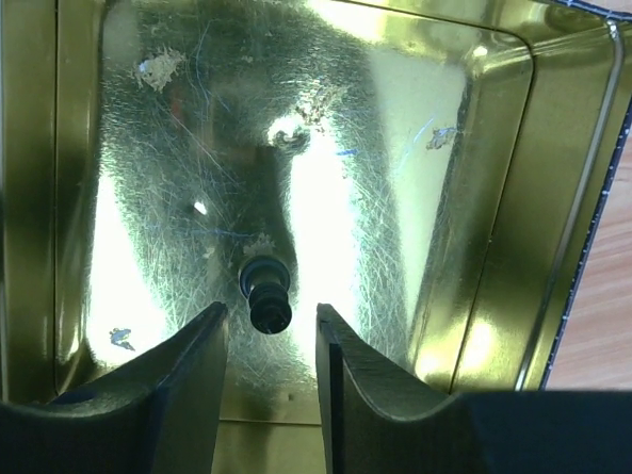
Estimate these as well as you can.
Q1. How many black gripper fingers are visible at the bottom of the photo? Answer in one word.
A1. Two

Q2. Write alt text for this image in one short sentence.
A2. A robot gripper above a small dark object in a scuffed gold metal tin.

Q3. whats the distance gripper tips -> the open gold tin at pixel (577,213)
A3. 0.101 meters

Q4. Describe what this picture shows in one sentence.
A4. Two black gripper fingers reach over a small, dark, rounded object standing in a scratched, shiny gold-coloured metal container.

